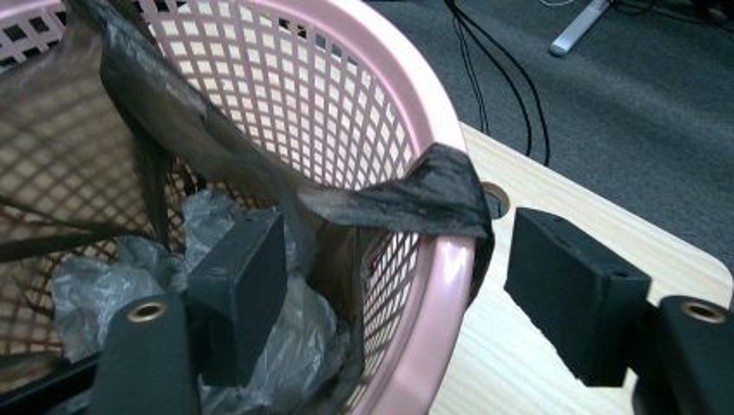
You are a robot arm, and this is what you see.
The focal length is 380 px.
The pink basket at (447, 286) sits 10.8 centimetres from the camera.
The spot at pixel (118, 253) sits 27.6 centimetres from the camera.
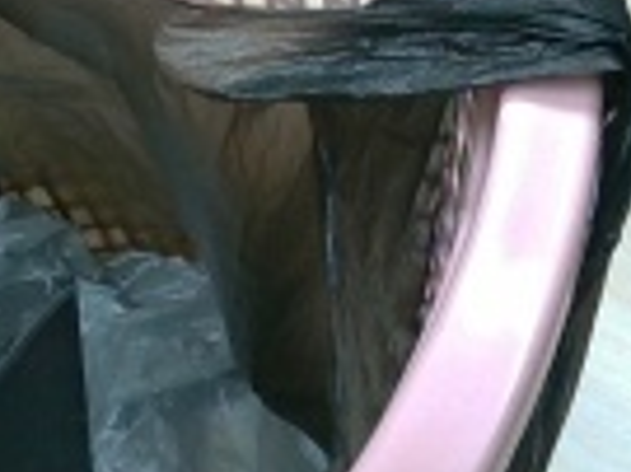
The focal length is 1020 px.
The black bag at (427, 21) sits 12.4 centimetres from the camera.
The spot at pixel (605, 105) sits 11.7 centimetres from the camera.
